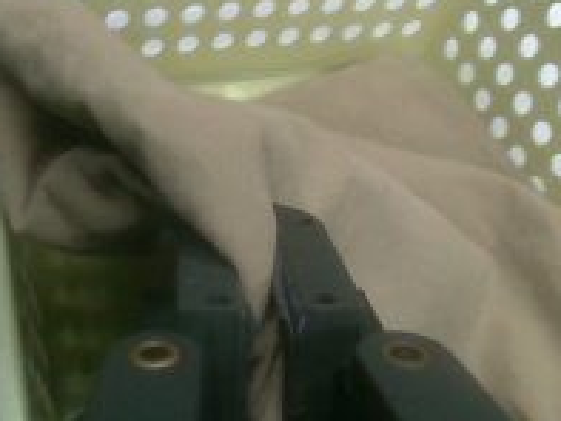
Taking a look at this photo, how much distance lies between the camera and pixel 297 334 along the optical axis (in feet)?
0.262

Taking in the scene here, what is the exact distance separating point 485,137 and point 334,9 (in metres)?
0.080

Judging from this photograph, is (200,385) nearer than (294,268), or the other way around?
(200,385)

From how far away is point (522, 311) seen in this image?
20.6 centimetres

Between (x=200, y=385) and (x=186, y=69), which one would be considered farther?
(x=186, y=69)

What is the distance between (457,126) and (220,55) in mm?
100

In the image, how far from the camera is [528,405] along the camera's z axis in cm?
18.5

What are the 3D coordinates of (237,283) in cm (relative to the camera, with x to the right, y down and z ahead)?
(-0.6, 1.0, 8.6)

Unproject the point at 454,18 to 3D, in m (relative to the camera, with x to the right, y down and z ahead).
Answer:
(0.073, -0.083, 0.282)

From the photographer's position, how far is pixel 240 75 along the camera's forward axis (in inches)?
10.68

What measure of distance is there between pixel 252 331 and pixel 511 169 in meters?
0.196

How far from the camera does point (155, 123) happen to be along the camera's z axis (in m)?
0.094

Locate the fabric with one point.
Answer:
(380,203)

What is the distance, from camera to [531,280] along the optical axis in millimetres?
212

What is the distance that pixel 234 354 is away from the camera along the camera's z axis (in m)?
0.080

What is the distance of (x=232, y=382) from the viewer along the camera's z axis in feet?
0.261

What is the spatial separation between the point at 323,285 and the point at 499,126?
205 millimetres

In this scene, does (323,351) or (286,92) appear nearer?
(323,351)
